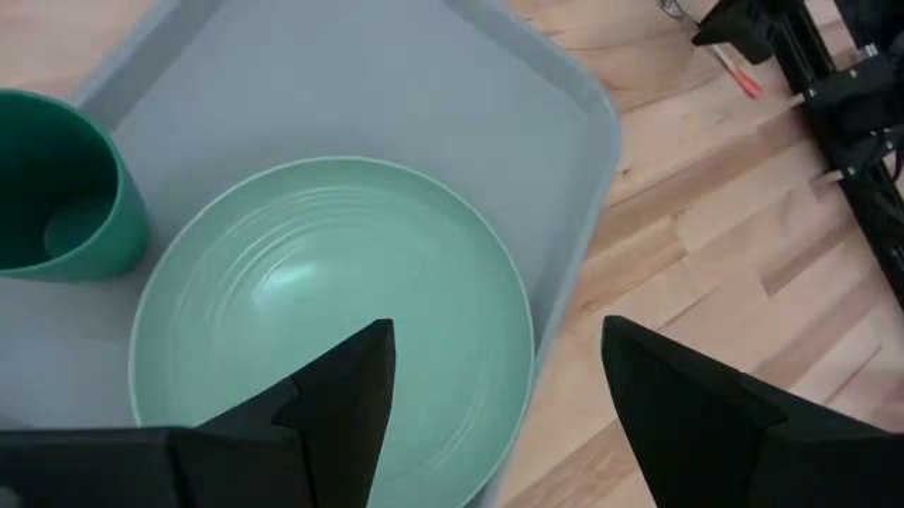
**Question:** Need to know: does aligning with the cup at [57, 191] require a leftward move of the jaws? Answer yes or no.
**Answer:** yes

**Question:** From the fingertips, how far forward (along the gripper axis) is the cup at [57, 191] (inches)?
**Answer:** ~6.3 in

